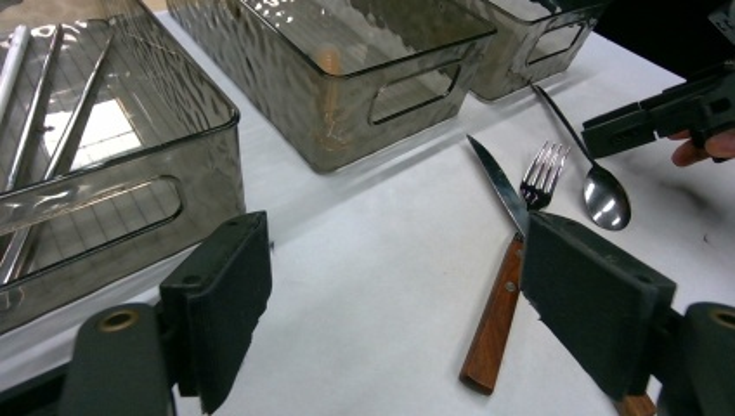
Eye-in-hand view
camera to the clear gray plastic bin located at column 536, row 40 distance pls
31.6cm
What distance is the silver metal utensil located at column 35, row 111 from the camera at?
24.7cm
